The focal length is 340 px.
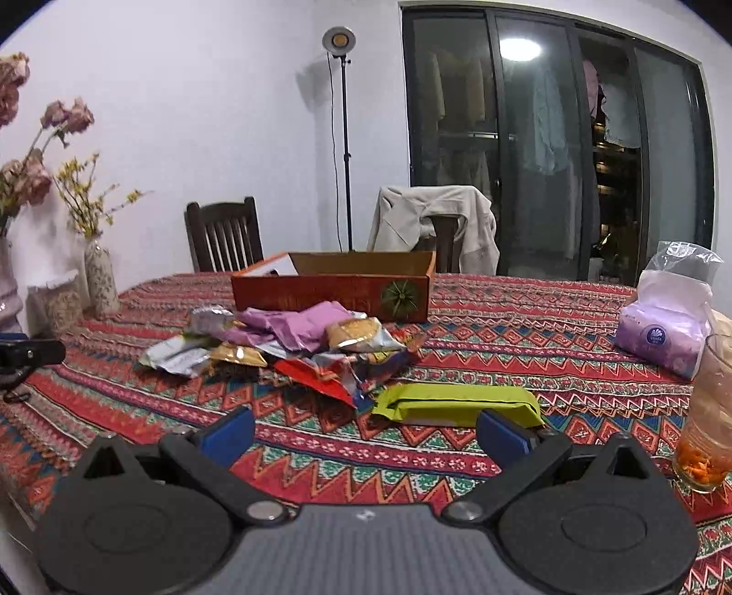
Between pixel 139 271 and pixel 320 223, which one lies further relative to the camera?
pixel 320 223

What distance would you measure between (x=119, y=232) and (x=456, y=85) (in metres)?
2.088

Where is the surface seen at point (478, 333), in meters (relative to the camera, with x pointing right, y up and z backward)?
(0.152, -0.003, -0.450)

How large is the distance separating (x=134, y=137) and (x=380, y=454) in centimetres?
107.7

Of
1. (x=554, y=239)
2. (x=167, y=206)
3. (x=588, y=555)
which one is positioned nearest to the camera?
(x=588, y=555)

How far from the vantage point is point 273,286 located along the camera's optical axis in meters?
0.524

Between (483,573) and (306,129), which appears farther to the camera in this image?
(306,129)

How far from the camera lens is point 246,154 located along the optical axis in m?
1.290

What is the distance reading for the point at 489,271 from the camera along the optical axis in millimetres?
1319

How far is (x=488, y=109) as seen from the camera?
5.752ft

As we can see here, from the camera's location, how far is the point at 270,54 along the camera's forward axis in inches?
49.91

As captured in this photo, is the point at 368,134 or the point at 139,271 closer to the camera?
the point at 139,271

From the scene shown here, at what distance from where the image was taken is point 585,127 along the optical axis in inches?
59.94

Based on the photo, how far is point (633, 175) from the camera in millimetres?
2268

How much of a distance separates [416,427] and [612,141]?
10.254ft

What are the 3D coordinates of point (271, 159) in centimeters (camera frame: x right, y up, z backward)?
(-47.5, 84.8, -149.2)

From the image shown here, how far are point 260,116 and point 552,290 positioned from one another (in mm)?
1462

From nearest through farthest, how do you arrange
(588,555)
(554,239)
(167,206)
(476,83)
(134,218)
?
1. (588,555)
2. (134,218)
3. (167,206)
4. (476,83)
5. (554,239)

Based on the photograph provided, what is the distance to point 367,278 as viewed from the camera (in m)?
0.484

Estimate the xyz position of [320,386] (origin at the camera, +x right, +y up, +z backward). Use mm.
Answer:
(-42, -49, -297)

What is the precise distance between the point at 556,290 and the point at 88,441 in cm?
80.7

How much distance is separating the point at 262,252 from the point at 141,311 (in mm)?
839

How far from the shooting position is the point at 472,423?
0.876 feet
